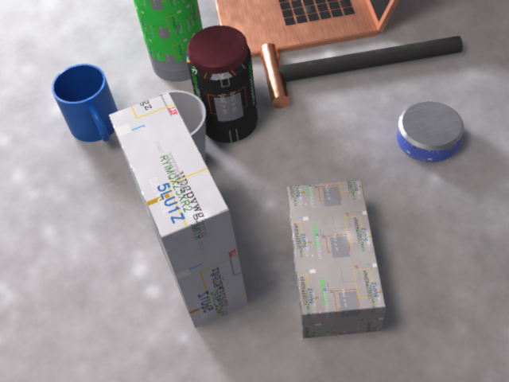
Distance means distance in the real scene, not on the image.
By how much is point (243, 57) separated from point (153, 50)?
0.203 metres

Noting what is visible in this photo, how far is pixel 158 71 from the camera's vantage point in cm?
101.0

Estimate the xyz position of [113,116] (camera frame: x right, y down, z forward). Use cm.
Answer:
(-14.8, -7.8, 70.1)

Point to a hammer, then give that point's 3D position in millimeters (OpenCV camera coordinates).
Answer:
(346, 63), at (135, -187, 978)

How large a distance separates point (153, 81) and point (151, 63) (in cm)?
2.8

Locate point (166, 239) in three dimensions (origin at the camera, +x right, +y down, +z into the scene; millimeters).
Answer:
(-81, 45, 617)

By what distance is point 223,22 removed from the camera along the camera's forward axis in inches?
41.88

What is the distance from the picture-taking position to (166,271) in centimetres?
82.8

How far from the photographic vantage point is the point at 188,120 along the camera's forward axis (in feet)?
2.974

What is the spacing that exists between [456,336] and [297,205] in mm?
233

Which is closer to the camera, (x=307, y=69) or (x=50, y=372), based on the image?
(x=50, y=372)

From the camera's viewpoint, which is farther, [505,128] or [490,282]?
[505,128]

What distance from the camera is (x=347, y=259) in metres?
0.744

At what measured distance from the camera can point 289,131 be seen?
37.04 inches

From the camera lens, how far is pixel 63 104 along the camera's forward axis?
2.951ft

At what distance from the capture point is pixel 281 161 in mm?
911

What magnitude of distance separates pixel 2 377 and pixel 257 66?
22.06 inches

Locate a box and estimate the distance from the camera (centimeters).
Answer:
(335, 260), 74.4 centimeters

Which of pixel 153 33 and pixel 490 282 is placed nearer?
pixel 490 282
